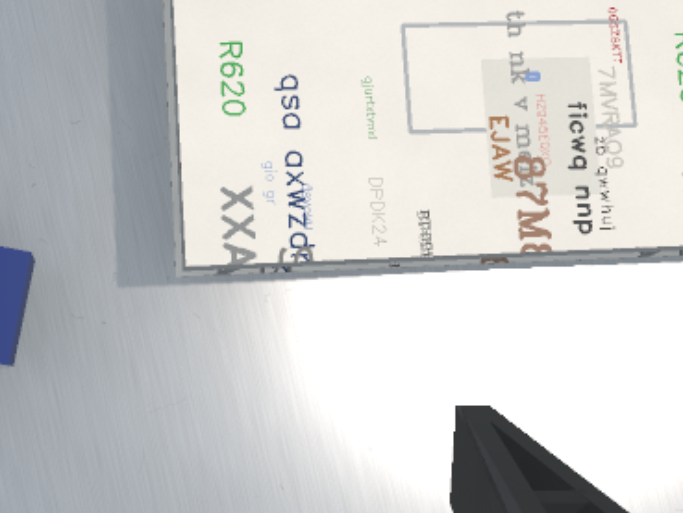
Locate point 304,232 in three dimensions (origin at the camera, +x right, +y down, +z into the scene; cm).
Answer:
(-1.0, -0.6, 32.7)

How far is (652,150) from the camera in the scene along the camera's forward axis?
0.35m

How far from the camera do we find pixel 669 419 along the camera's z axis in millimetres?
381

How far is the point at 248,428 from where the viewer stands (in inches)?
13.96

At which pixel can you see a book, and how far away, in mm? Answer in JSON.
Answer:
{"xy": [480, 43], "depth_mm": 343}

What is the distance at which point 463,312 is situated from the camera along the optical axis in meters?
0.37

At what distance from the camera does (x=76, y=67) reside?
0.35 meters

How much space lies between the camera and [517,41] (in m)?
0.34

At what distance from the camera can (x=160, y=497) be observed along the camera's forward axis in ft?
1.14

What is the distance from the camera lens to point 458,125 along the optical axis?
13.35 inches
